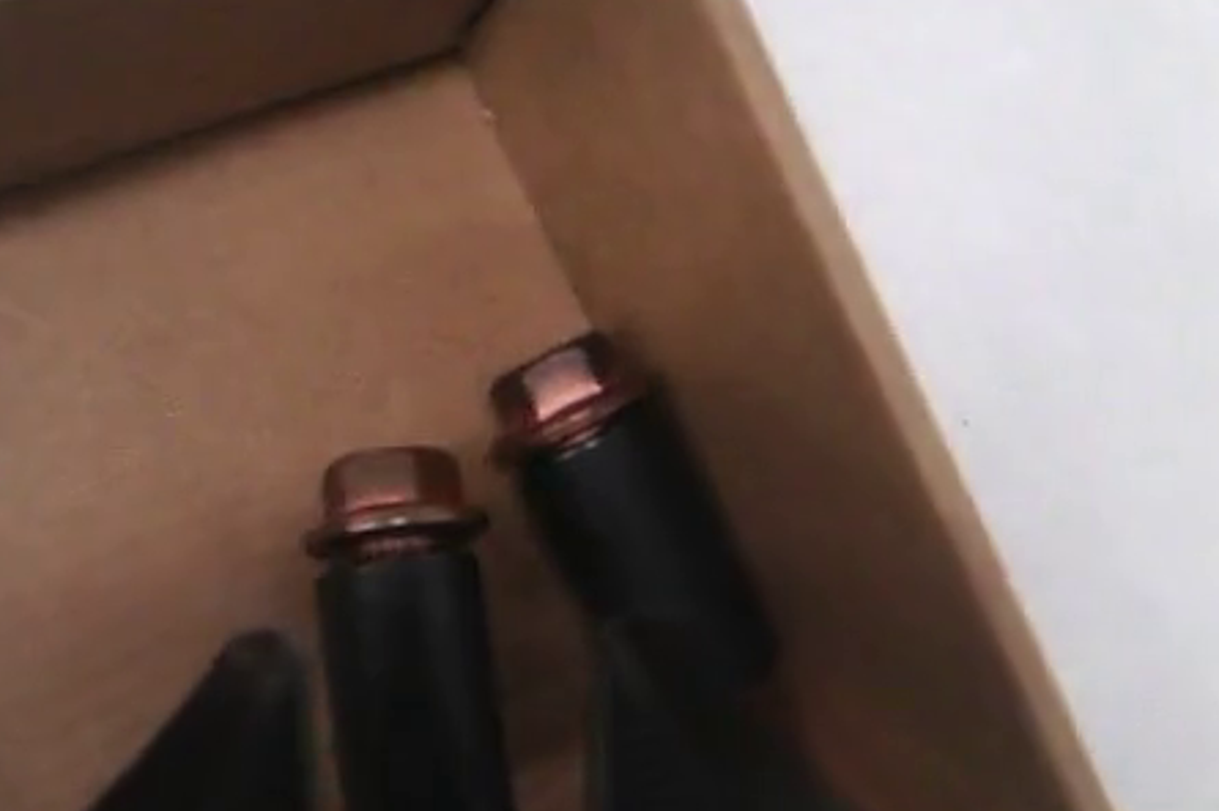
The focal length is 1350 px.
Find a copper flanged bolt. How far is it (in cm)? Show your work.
Position in the image: (562, 376)
Edges: (537, 360), (581, 439)
Apparent size = sqrt((581 - 537)^2 + (439 - 360)^2) = 90 px
Real size: about 1.0 cm
Distance = focal length * real size / apparent size = 1350 * 1.0 / 90 = 15.0 cm
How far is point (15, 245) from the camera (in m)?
0.16
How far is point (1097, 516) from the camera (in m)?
0.19
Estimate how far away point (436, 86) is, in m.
0.18
